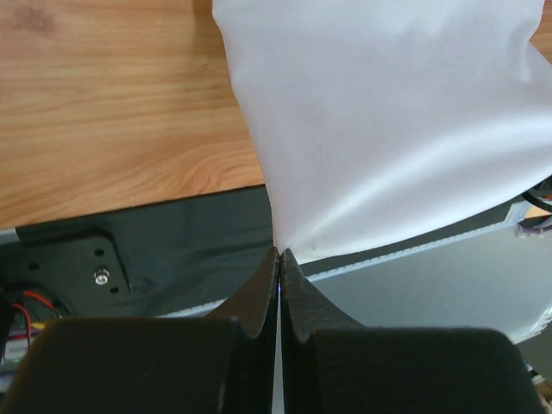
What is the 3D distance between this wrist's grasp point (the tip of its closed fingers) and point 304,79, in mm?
95

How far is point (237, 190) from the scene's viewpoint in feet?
0.849

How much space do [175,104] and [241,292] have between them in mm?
151

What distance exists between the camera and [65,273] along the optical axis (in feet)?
0.787

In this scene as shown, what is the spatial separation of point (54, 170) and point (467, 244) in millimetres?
448

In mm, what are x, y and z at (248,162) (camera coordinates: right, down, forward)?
(-24, -34, 247)

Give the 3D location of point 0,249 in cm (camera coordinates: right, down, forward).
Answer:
(-18.1, 2.6, 21.4)

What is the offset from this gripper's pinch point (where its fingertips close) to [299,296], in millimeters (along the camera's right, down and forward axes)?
(6, 3, -60)

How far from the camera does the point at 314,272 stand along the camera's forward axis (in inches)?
13.66

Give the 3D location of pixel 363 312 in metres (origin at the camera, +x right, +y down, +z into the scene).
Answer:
(0.106, 0.134, 0.437)

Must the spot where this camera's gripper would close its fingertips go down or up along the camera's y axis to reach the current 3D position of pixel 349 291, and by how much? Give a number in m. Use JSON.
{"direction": "down", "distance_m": 0.076}

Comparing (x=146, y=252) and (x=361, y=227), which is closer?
(x=361, y=227)

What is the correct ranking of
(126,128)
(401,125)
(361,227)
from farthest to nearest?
(126,128), (401,125), (361,227)

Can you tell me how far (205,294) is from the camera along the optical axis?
30.8 centimetres

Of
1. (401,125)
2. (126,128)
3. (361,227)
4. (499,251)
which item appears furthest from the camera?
(499,251)

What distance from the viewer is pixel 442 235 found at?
1.296ft

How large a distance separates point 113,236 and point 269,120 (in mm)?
151

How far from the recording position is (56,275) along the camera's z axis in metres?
0.239

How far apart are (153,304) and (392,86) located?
0.253 metres

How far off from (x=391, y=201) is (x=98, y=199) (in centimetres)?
18.4

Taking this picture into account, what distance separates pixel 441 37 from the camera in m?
0.207

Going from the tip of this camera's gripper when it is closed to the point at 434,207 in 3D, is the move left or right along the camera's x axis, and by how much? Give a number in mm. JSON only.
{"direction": "right", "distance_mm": 78}

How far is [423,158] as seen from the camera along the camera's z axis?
0.170m

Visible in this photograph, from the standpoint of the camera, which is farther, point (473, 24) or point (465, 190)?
point (473, 24)

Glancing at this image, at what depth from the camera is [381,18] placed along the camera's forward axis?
19.7 cm

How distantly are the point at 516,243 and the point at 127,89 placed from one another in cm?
53.0

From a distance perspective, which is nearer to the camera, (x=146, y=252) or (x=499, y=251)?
(x=146, y=252)
